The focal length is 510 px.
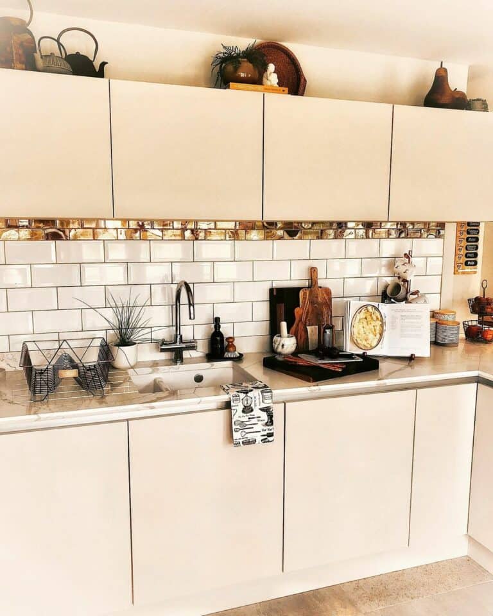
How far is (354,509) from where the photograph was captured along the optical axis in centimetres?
224

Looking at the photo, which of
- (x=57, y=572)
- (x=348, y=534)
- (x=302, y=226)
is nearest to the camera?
(x=57, y=572)

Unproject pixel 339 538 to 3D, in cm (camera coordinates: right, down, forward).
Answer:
(40, 100, 223)

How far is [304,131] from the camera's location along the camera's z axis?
7.53 feet

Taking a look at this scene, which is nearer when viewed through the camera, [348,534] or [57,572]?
[57,572]

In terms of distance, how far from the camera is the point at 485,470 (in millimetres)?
2342

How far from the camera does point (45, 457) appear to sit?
180 cm

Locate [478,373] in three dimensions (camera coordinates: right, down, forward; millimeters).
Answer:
(1062, 298, 2348)

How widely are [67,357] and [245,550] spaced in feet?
3.59

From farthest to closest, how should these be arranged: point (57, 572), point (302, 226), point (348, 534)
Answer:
point (302, 226) → point (348, 534) → point (57, 572)

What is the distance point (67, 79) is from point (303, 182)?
1053mm

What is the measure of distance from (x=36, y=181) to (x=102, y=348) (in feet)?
2.53

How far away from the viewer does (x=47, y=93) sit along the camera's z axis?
6.40ft

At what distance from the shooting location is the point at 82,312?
7.79 feet

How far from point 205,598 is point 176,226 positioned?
5.40 ft

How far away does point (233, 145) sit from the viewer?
2.21 meters

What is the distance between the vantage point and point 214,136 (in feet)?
7.13

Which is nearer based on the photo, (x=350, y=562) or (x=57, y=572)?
(x=57, y=572)

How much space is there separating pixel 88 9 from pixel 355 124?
49.0 inches

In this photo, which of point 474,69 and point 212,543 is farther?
point 474,69

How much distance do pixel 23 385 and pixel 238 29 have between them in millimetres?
1821

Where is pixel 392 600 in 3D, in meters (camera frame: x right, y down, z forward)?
(0.64, 1.28, 2.24)

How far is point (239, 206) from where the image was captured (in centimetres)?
225
